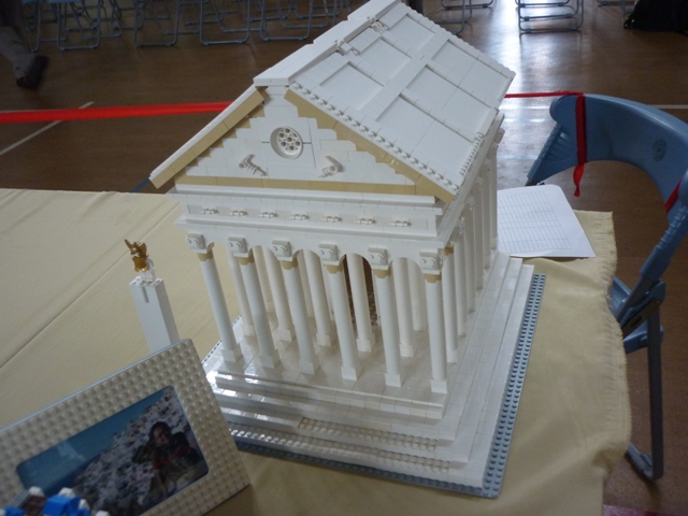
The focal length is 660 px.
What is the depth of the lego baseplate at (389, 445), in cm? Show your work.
Endpoints: (204, 370), (527, 370)
Real size ≈ 39.1 cm
Size in pixels = 527 - 204 = 323 px
Distance from the camera = focal length · real size / size in pixels = 660 · 39.1 / 323 = 79.9 cm
